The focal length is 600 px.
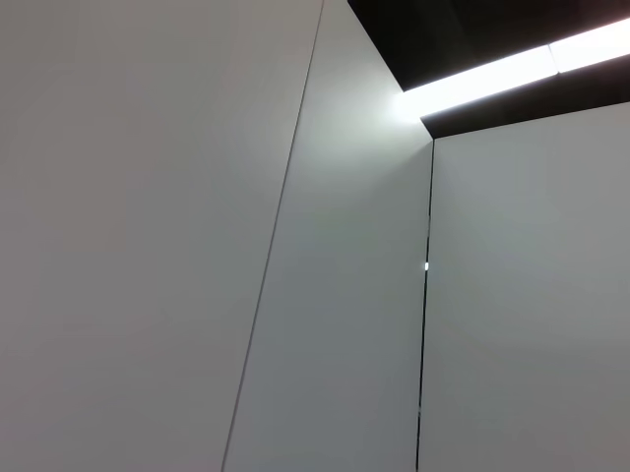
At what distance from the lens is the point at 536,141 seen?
1101 mm

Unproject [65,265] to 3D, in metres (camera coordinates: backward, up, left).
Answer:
(-0.429, -0.020, 0.173)

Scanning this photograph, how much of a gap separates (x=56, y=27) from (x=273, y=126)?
28.0cm

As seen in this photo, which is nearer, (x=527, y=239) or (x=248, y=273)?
(x=248, y=273)

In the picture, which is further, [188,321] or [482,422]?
[482,422]

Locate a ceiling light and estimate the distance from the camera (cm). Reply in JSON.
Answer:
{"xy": [512, 69], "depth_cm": 248.1}

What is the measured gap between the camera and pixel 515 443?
0.857 m

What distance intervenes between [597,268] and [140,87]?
727mm

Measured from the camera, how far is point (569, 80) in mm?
2738

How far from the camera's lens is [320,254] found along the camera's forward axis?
753 mm

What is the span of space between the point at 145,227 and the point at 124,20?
173mm

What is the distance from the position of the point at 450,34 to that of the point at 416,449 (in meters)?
2.106

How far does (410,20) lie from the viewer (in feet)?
8.543

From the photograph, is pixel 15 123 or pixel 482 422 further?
pixel 482 422

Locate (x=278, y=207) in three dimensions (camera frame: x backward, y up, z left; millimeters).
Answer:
(-682, 35, 35)

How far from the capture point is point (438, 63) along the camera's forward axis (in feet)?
9.179

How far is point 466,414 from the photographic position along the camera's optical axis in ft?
3.025

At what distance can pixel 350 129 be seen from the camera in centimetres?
87.5
